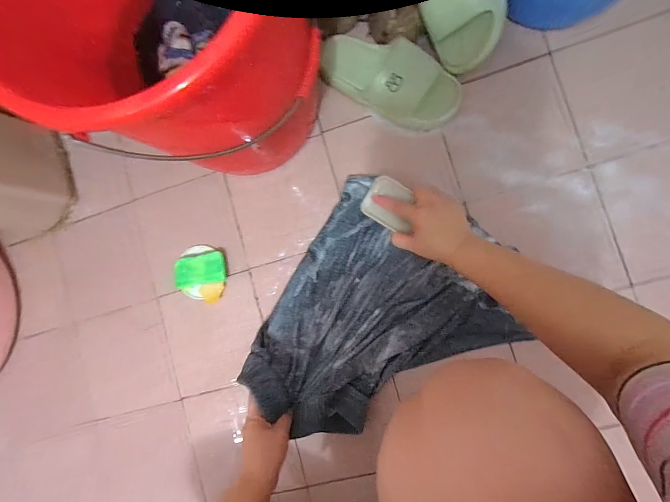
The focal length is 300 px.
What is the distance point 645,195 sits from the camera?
47.6 cm

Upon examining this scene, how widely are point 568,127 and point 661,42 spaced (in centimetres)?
18.6

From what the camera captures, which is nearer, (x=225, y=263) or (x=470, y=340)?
(x=470, y=340)

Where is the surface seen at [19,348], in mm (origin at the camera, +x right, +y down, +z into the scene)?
(-660, 204, 632)

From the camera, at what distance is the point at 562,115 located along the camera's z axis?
493 mm

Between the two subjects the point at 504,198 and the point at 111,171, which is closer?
the point at 504,198

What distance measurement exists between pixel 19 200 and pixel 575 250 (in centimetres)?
103.9

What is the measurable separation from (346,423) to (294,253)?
0.29m

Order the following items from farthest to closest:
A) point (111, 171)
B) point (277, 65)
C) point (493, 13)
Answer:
point (111, 171), point (493, 13), point (277, 65)

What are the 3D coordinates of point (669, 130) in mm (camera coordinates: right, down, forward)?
(525, -189, 474)

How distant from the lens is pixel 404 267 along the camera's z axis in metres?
0.51

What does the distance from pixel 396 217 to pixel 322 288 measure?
0.589 ft

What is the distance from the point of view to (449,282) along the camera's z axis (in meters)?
0.50

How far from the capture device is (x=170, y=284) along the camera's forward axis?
597mm

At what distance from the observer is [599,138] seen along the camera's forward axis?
488 millimetres

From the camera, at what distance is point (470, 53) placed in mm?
482

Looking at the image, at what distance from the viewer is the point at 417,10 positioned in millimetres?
487

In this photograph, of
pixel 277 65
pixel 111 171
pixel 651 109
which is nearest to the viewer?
pixel 277 65

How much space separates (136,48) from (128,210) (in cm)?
29.7

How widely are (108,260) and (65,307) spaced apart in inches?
5.47

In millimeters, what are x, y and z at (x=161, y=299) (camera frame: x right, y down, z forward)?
(-343, 96, 597)

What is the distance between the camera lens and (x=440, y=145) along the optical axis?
20.59 inches
